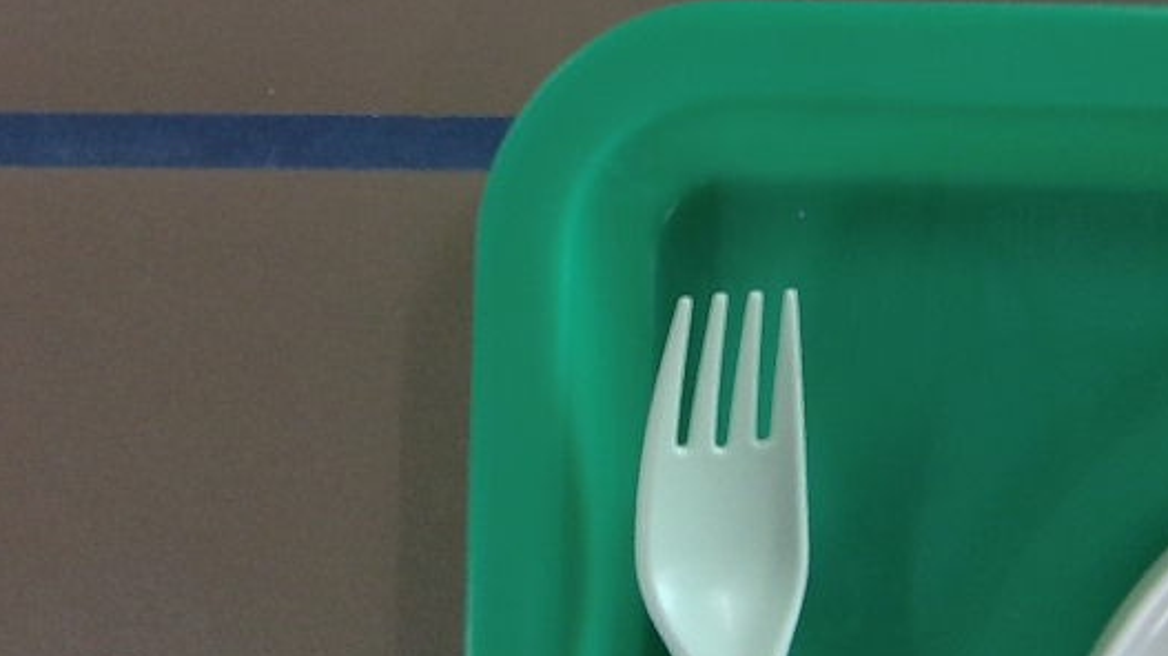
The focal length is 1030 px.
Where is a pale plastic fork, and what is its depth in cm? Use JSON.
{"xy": [721, 508], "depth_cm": 14.8}
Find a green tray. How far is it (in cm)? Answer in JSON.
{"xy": [1071, 236], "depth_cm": 17.4}
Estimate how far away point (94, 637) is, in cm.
19.1
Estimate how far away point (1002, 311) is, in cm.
17.5
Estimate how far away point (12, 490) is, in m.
0.19
